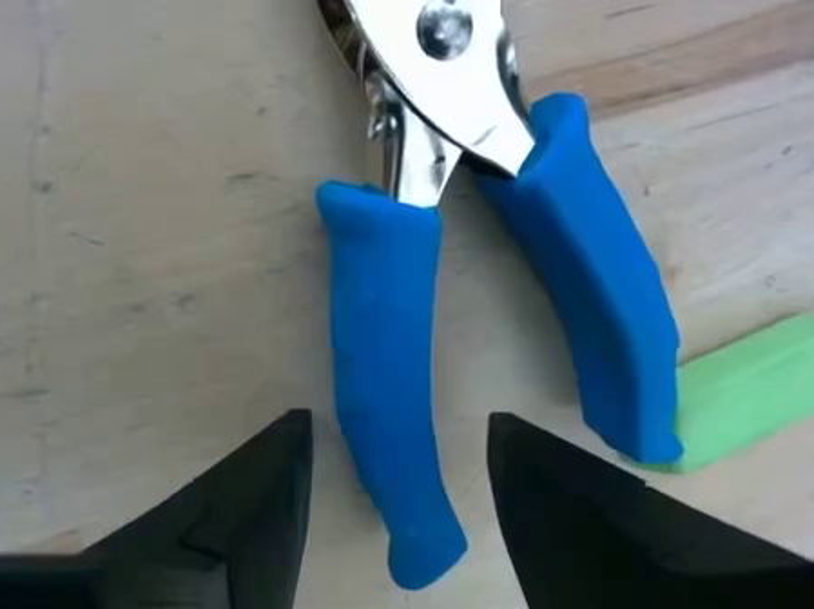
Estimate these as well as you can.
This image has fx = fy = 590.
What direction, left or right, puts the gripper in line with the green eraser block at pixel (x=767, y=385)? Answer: Should be right.
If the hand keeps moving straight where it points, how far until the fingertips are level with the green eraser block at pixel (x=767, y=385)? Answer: Around 0.02m to go.
